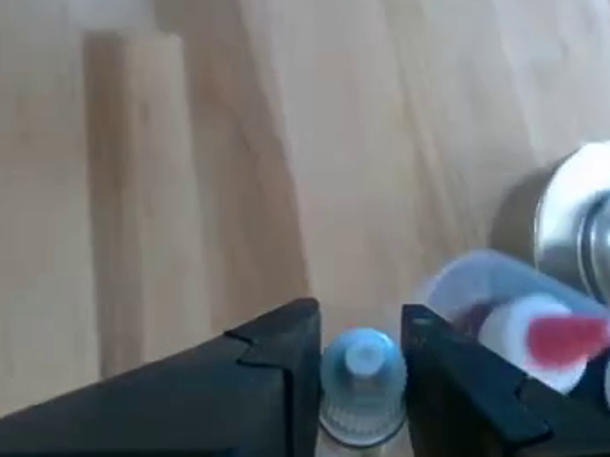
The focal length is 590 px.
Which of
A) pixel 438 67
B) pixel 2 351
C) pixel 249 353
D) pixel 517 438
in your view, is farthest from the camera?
pixel 438 67

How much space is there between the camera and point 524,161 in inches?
11.69

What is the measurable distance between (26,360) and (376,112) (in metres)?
0.185

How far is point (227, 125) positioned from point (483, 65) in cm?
14.4

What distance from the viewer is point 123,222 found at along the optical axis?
0.770 feet

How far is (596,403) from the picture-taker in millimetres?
171

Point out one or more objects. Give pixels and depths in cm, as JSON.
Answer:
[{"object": "white-capped food coloring bottle", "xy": [360, 385], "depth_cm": 9.4}]

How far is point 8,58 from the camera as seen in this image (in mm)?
242

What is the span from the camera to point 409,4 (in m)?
0.308

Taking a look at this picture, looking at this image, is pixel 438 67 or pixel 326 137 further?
pixel 438 67

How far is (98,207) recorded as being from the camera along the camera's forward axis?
0.234 m

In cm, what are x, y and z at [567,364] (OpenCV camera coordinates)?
(6.8, 3.5, 15.0)

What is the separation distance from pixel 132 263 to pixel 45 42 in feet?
0.342

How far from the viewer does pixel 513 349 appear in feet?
0.502

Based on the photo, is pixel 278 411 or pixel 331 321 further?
pixel 331 321

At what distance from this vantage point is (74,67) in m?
0.249

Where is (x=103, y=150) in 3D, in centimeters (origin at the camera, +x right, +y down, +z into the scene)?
(-8.3, -3.2, 24.1)

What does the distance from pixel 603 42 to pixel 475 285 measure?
242 millimetres
